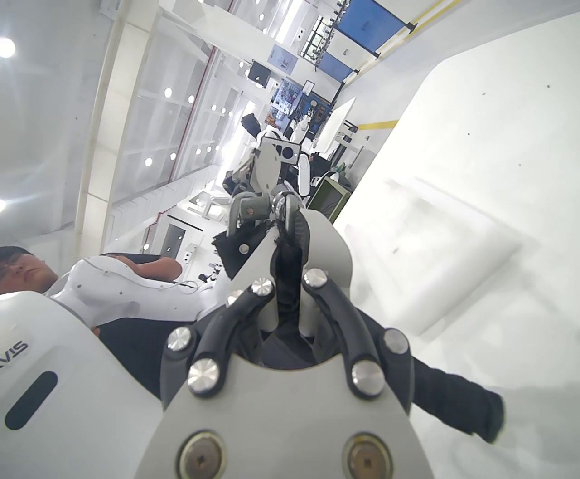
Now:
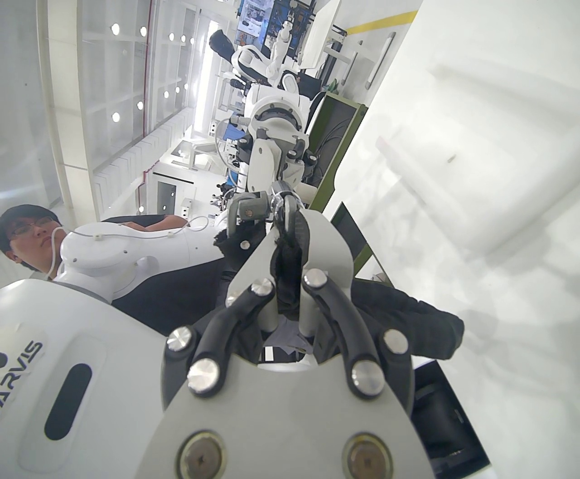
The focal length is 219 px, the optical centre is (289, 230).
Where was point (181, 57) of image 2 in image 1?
[218, 124]
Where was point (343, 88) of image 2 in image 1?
[350, 171]
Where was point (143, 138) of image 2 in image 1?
[167, 183]
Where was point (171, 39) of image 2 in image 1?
[213, 109]
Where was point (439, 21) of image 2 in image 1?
[404, 142]
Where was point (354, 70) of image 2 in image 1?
[359, 158]
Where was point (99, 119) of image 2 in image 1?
[133, 161]
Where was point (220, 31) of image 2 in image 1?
[252, 114]
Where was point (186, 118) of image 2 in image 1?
[211, 173]
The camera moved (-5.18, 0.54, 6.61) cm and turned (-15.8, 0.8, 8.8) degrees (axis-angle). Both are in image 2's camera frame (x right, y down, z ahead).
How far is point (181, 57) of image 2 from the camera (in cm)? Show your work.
Match in image 1: (218, 124)
Lens distortion: too large to triangulate
Estimated depth ≈ 515.6 cm
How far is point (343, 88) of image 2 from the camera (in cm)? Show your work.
Match in image 1: (350, 171)
Lens distortion: small
With the camera's turn undone = (350, 171) rotated by (15.8, -0.8, -8.8) degrees = (338, 90)
Shift in x = 338 - 343 = -5 px, too small to triangulate
Estimated depth ≈ 252.4 cm
